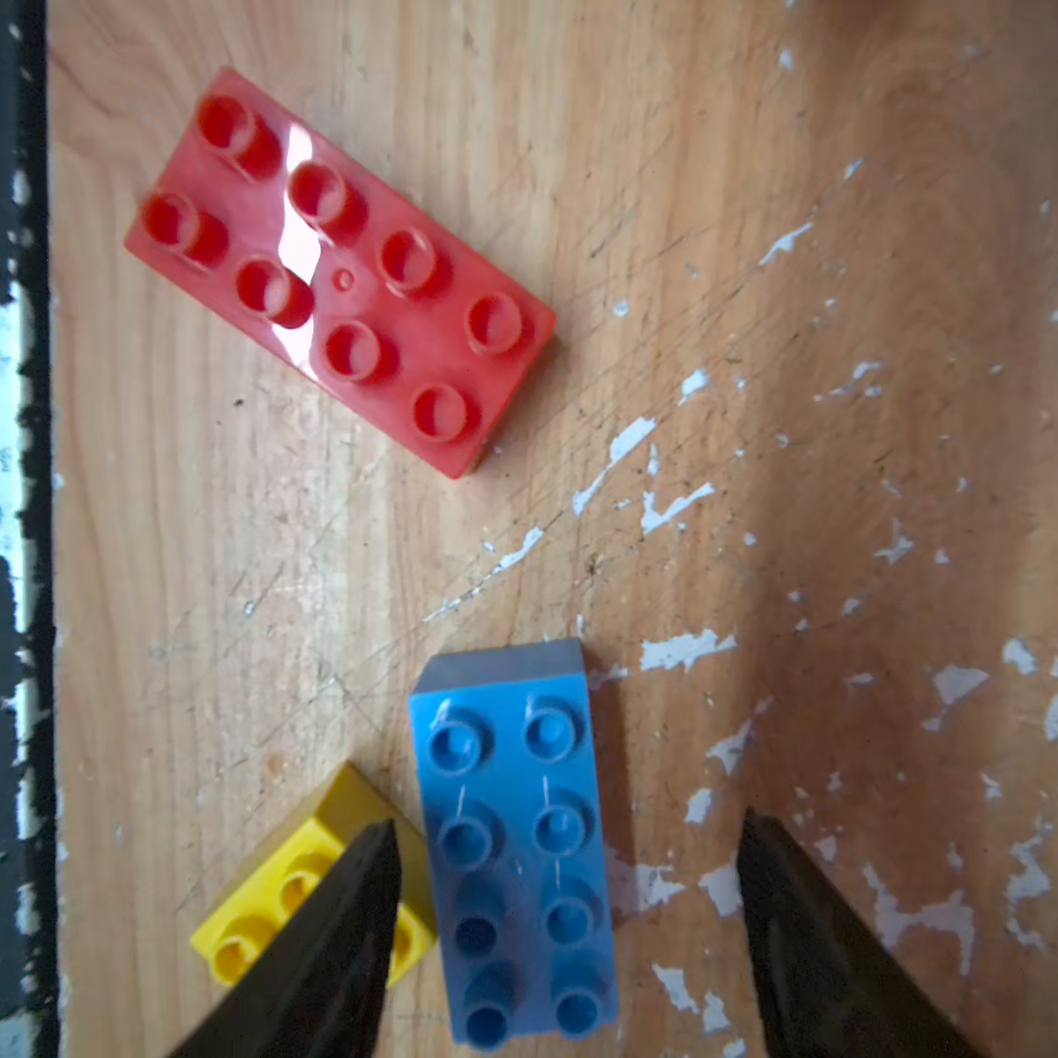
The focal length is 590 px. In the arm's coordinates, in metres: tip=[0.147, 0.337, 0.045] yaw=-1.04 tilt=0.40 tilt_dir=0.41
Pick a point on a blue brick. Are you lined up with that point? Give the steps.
Blue brick: at (519, 852)
Where the gripper would land: (573, 820)
Offset right in the image ≈ -0.010 m
Offset up in the image ≈ -0.007 m
Image right, in the arm's axes = (cos(yaw), sin(yaw)) = (cos(-1.04), sin(-1.04)) = (0.506, -0.862)
Image up, in the arm's axes = (-sin(yaw), cos(yaw)) = (0.862, 0.506)
Move = offset right × image right + offset up × image up = -0.010 × (0.506, -0.862) + (-0.007) × (0.862, 0.506) = (-0.011, 0.005) m
New position = tip + move = (0.147, 0.337) + (-0.011, 0.005) = (0.136, 0.342) m
Length of the move = √((-0.011)² + 0.005²) = 0.012 m
Lined up (within 0.02 m)? 0.012 < 0.02, so yes
